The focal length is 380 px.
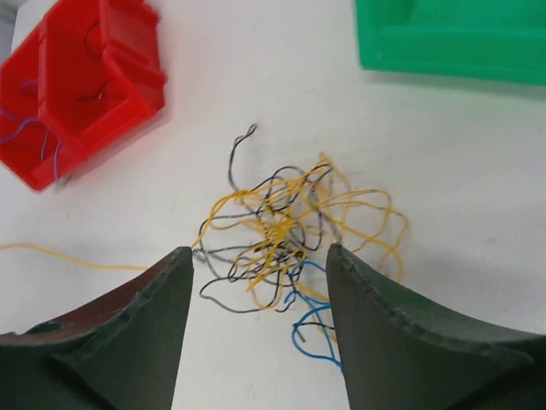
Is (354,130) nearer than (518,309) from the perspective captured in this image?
No

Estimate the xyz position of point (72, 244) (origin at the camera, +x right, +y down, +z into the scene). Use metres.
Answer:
(-0.256, 0.050, 0.472)

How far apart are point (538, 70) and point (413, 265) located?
0.129 m

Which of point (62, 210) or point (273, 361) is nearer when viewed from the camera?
point (273, 361)

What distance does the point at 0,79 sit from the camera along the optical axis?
0.494 meters

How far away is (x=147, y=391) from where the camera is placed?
87 millimetres

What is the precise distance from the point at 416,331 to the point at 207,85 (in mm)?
364

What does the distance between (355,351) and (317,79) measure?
0.841 ft

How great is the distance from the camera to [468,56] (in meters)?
0.217

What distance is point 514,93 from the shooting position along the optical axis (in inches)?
9.23

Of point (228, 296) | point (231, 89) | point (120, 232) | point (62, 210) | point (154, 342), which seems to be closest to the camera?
point (154, 342)

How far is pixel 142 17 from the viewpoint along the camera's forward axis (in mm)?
431

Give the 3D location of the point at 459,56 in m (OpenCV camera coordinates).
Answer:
(0.107, -0.086, 0.220)

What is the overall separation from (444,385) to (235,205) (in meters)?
0.290

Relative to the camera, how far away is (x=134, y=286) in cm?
9.9

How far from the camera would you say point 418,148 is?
26.0cm

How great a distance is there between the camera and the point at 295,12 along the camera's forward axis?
0.341m

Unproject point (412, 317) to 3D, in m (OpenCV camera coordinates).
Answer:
(0.028, 0.023, 0.076)

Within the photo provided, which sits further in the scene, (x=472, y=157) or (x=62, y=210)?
(x=62, y=210)

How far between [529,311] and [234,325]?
20.9cm

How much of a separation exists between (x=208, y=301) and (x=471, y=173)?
232mm

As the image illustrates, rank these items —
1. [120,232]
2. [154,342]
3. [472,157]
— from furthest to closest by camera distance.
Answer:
[120,232], [472,157], [154,342]

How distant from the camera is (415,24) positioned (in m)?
0.272
